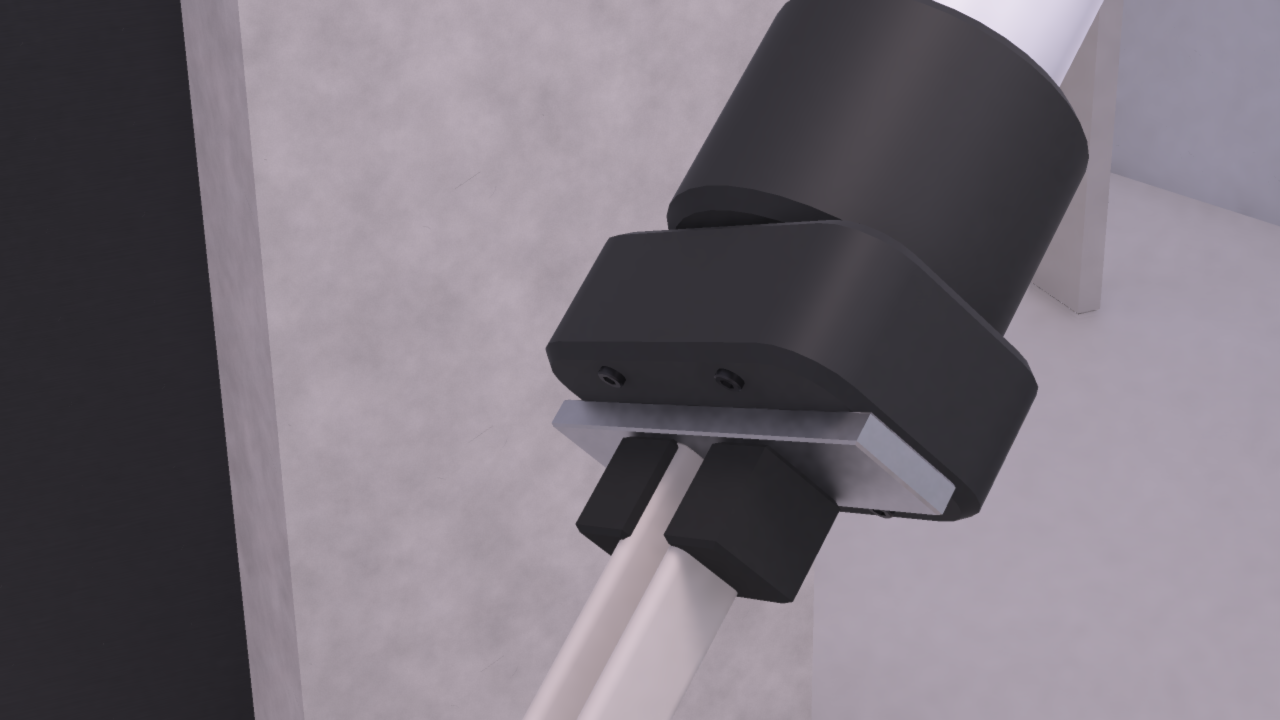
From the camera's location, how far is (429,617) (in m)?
1.89

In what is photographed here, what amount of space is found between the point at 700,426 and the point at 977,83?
2.94 inches

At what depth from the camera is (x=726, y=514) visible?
0.38m

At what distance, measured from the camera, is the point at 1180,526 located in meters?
2.76

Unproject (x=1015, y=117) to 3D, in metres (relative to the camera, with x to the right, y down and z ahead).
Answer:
(0.064, -0.041, 0.400)

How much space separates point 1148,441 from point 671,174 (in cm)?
131.3

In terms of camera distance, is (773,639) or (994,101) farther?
(773,639)

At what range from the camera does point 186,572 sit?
220.1 centimetres

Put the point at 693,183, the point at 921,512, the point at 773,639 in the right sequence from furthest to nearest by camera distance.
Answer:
the point at 773,639, the point at 693,183, the point at 921,512

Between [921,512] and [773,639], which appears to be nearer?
[921,512]

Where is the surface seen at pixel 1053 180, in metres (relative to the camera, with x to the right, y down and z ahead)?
(0.072, -0.031, 0.408)

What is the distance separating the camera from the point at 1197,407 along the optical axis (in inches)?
119.39

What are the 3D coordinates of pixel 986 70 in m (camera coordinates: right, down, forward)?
(0.059, -0.049, 0.399)

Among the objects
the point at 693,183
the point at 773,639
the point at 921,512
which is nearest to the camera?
the point at 921,512

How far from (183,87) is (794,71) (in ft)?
5.48

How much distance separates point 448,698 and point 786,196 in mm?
1578

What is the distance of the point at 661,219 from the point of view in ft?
6.00

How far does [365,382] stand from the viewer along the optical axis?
1780 millimetres

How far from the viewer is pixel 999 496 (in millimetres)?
2829

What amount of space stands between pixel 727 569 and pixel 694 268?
0.05 m

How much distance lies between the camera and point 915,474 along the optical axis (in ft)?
1.22

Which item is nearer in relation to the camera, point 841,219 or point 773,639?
point 841,219

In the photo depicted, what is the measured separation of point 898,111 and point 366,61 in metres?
1.32
